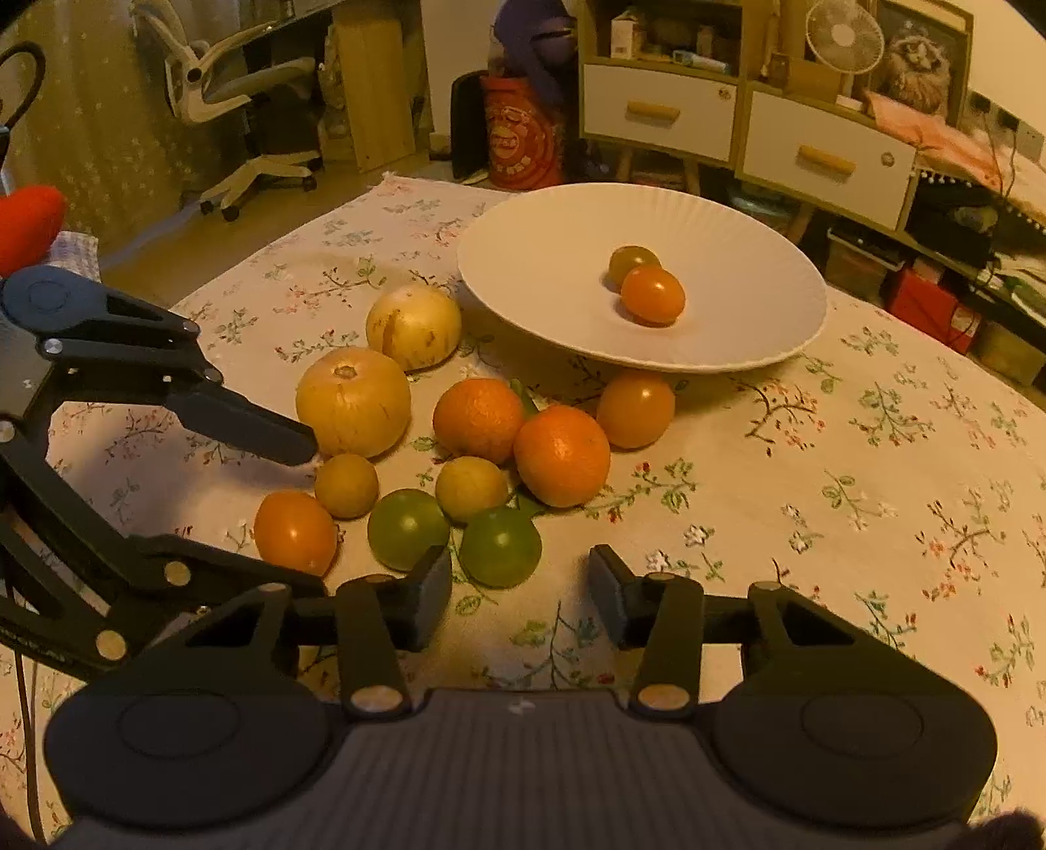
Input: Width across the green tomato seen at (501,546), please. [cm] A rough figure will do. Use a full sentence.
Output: To fit around the green tomato seen at (501,546), the fingers should spread 3 centimetres.
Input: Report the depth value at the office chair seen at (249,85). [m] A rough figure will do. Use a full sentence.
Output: In this image, the depth of the office chair seen at (249,85) is roughly 1.11 metres.
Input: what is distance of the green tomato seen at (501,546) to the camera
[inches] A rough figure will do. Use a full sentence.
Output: From the viewpoint of this photo, the green tomato seen at (501,546) is 6 inches away.
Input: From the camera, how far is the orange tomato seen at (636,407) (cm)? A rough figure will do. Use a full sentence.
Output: The distance between the lens and the orange tomato seen at (636,407) is 19 centimetres.
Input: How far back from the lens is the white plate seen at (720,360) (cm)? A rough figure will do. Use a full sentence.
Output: The white plate seen at (720,360) is at a depth of 19 centimetres.
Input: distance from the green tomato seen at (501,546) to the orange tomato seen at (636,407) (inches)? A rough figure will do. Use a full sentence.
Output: The distance of the green tomato seen at (501,546) from the orange tomato seen at (636,407) is about 3 inches.
